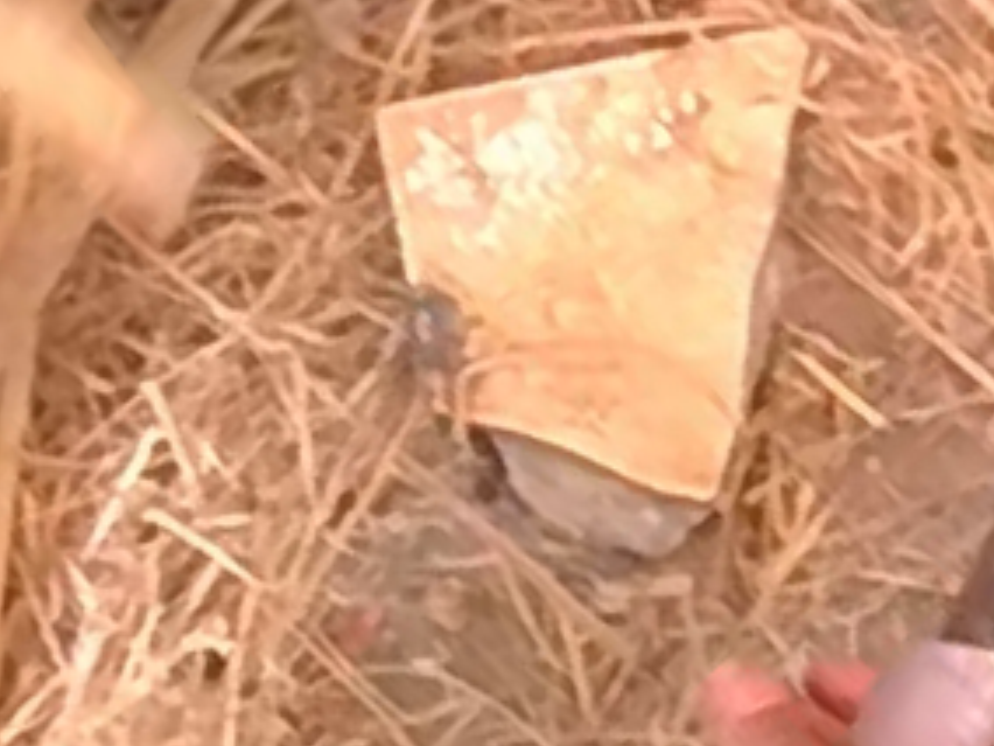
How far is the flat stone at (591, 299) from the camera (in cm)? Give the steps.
Edge pixels: (694, 41), (694, 511)
Actual span ≈ 16.4 cm
Span in pixels = 511 − 41 = 470 px
Focal length ≈ 2000 px
Distance = focal length × actual span / span in pixels = 2000 × 16.4 / 470 = 69.8 cm
